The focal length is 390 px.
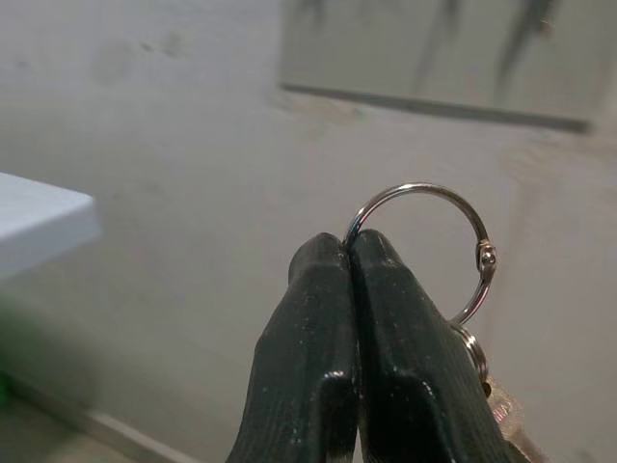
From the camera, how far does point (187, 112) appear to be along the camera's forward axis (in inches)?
19.24

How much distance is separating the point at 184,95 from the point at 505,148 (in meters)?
0.369

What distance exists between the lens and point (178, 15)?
0.449 meters

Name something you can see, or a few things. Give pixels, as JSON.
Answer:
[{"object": "key ring", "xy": [423, 247]}]

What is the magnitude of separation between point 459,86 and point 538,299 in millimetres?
227

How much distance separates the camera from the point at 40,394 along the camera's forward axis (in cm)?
87.8

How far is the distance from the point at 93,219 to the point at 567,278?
484mm

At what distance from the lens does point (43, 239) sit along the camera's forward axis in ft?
1.188

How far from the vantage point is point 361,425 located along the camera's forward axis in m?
0.064

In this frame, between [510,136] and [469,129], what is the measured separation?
0.118 ft

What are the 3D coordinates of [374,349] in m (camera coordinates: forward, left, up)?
(0.062, -0.011, -0.019)

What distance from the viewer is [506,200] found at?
378 mm

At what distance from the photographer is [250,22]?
16.40 inches

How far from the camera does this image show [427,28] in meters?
0.352

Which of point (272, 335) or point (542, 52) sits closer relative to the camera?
point (272, 335)

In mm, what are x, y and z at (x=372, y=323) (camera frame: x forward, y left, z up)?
(65, -11, -16)

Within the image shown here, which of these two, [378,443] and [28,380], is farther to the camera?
[28,380]

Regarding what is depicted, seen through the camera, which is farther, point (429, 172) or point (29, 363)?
point (29, 363)
